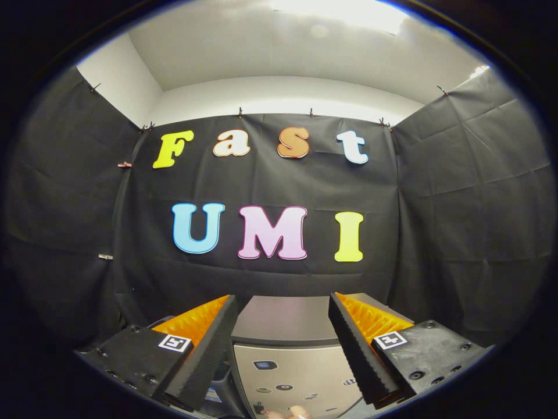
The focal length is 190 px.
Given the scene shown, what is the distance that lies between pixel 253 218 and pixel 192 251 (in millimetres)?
397

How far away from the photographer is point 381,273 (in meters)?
0.88

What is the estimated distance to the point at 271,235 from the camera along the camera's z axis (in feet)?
3.15

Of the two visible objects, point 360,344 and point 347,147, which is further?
point 347,147

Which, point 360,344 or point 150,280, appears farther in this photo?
point 150,280

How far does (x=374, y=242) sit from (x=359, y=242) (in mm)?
93

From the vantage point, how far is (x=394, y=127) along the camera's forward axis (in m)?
1.10

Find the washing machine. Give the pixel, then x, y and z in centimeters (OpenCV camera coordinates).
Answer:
[285,320], at (1.2, 29.5, 37.3)

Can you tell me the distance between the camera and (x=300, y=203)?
3.305 feet

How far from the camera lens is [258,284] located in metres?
0.89

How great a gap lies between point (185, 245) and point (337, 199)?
897mm

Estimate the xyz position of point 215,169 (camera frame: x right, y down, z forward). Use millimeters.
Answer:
(-384, -282, 1084)

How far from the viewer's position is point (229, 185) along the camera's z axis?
1.05m

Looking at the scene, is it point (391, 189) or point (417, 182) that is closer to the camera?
point (417, 182)

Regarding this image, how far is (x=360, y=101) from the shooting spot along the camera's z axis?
1337 mm

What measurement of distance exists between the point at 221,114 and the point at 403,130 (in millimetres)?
1357

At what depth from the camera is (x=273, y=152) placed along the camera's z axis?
110.8cm

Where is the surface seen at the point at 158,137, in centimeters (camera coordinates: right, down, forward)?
(-95.8, -66.7, 119.6)
